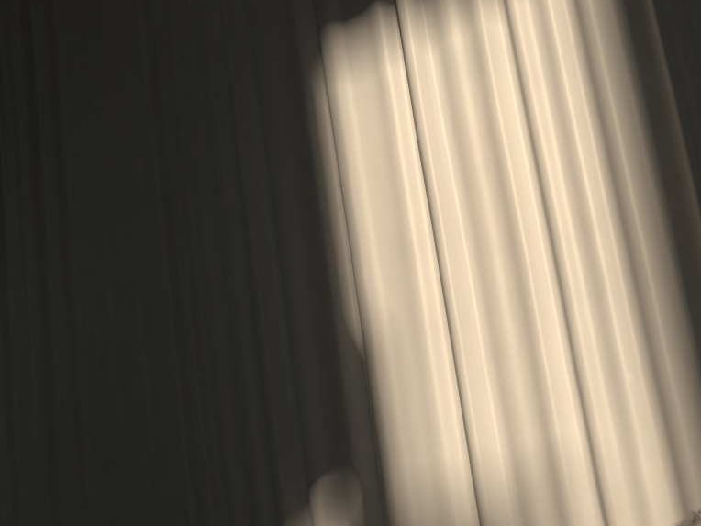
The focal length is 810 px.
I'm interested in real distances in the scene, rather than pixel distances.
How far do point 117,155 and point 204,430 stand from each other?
7.78ft

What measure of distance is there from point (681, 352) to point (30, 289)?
505cm

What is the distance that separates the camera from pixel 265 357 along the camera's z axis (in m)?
5.27

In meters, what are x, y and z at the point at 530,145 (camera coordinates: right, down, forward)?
(1.01, -0.64, 4.71)

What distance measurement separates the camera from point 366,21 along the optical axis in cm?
546

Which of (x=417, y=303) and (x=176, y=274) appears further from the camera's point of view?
(x=176, y=274)

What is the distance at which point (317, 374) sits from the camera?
508 centimetres

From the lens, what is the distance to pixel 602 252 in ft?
14.1

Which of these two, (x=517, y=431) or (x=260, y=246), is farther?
(x=260, y=246)

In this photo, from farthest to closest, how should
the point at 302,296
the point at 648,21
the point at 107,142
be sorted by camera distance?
the point at 107,142 → the point at 302,296 → the point at 648,21

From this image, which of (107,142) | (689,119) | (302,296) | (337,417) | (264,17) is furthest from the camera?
(107,142)

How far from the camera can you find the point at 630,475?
156 inches

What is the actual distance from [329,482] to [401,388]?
754 millimetres

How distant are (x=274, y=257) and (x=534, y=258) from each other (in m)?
1.84

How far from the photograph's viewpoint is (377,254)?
5.04 metres

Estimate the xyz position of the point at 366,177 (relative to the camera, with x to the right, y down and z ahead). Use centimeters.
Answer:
(10, -52, 521)

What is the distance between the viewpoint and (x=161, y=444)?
5.66m

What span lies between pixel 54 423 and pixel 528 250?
4066 millimetres

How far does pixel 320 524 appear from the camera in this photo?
4.79 metres

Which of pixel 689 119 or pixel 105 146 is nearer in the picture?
pixel 689 119

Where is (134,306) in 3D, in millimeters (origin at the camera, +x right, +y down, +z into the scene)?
(-1633, 323, 6101)

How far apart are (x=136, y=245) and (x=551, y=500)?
3639 mm

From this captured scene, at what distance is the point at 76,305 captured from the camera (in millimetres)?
6469
